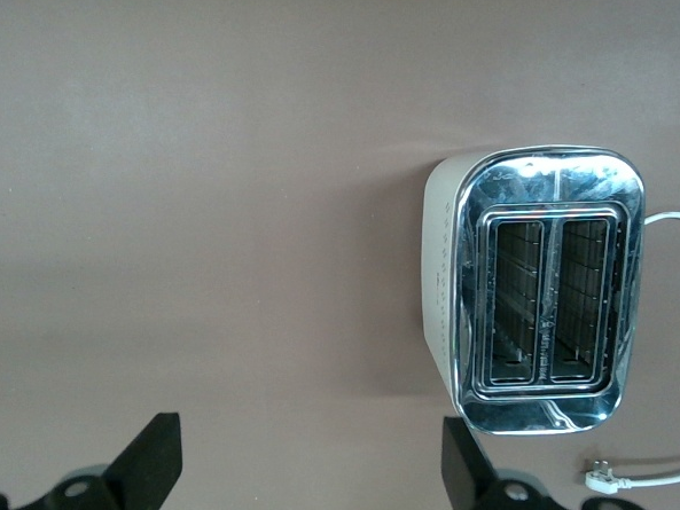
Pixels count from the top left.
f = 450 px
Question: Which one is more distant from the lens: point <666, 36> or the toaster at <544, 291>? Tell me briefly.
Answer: Point <666, 36> lies farther out.

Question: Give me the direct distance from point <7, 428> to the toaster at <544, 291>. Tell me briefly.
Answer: 68.7 cm or so.

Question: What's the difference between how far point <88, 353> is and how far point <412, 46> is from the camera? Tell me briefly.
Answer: Close to 7.7 cm.

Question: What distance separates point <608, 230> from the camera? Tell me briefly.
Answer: Close to 35.1 cm.

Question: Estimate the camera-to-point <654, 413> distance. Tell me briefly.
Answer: About 57.5 cm from the camera.

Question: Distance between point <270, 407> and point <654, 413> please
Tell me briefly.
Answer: About 51.0 cm apart.

